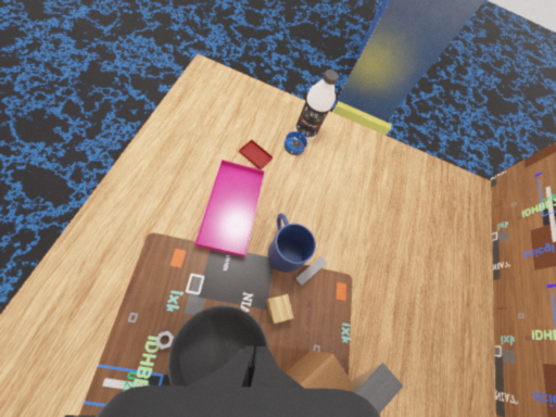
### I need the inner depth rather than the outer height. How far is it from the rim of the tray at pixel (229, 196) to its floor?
Roughly 0.020 meters.

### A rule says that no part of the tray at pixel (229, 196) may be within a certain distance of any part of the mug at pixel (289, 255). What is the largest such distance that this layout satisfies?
Roughly 0.045 meters.

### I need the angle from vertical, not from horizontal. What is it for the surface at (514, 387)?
Roughly 0°.

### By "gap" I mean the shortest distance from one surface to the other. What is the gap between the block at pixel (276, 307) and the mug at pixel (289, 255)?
Roughly 0.047 meters.

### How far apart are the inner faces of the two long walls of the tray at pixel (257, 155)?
Roughly 0.044 meters.

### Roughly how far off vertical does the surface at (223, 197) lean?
Roughly 90°.

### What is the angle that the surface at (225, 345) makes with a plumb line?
Roughly 90°.

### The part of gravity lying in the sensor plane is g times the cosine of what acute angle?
Roughly 63°.

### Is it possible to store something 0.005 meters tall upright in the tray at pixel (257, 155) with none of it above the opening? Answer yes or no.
Yes.

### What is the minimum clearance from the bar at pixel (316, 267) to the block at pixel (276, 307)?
Roughly 0.040 meters.

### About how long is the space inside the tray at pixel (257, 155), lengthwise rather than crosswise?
Roughly 0.069 meters.

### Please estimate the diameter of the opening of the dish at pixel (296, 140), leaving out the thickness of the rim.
Roughly 0.056 meters.

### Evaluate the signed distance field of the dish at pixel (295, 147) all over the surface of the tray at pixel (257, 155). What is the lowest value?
Roughly 0.046 meters.

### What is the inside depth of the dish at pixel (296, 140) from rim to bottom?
Roughly 0.020 meters.

